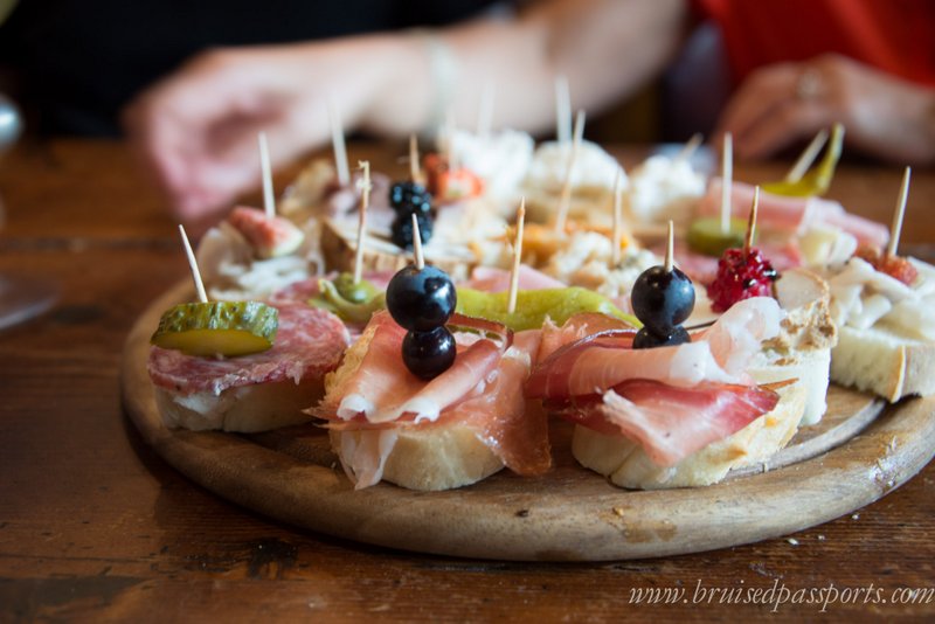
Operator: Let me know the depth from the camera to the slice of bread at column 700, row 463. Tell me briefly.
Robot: Looks like 36.8 centimeters.
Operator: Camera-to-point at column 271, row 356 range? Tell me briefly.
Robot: About 40.7 centimeters from the camera.
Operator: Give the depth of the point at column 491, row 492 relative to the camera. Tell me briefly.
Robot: About 37.0 centimeters from the camera.
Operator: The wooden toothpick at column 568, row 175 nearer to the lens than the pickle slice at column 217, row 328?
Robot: no
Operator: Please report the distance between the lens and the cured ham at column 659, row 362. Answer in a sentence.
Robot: It's 36.2 centimeters away.
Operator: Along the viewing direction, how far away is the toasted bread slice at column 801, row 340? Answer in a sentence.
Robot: It's about 40.1 centimeters away.
